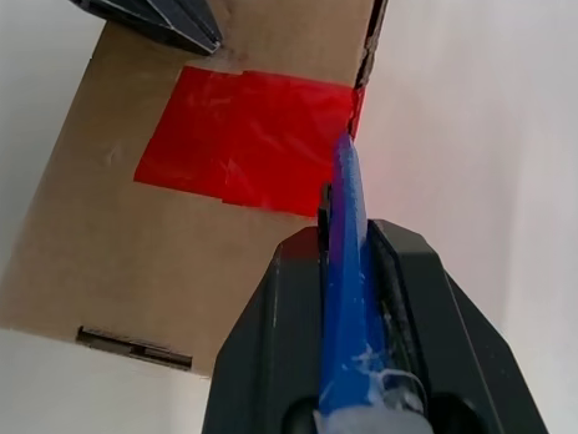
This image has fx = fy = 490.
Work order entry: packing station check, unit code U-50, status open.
How far away from the viewer does the point at (348, 261) sit? Use a full sentence.
In this image, the depth of the point at (348, 261) is roughly 2.8 inches.
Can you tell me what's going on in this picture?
A dark gripper with a slim blue object between its jaws is over the edge of a brown cardboard box that has a shiny red patch on it, on a pale surface.
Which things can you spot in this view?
I can see a brown cardboard box, a shiny red patch on it, a slim blue object, dark gripper jaws, another black object at the top and a pale surface.
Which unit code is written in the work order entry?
The unit code in the entry is U-50.
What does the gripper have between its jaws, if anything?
A slim, pointed blue object
What's the distance from my viewpoint to the surface at (254, 240)? Use a full sentence.
The z-distance from the camera to the surface at (254, 240) is 5.7 inches.
How far off is the surface at (305, 145) from whoever took this picture? Use a full sentence.
Along the camera's viewing axis, the surface at (305, 145) is 6.1 inches out.
